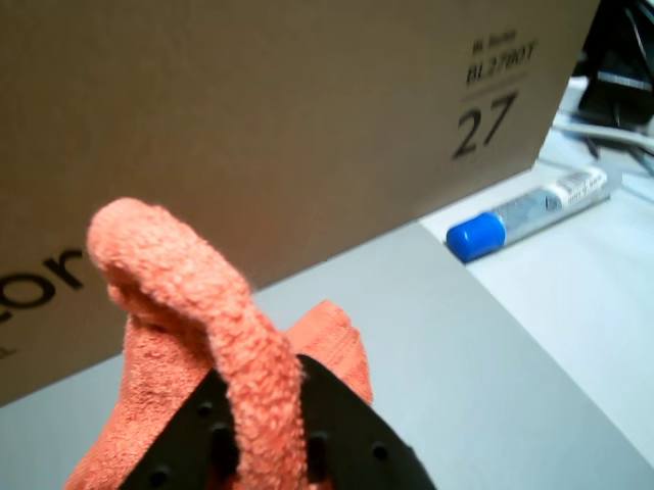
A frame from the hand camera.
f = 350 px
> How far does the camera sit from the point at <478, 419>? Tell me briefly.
Estimated at 18.9 centimetres.
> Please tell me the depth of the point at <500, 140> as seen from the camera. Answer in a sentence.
It's 24.5 centimetres away.
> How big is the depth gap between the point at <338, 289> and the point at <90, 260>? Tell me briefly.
Looks like 6.9 centimetres.
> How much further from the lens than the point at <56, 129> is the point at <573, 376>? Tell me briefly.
6.3 centimetres behind.
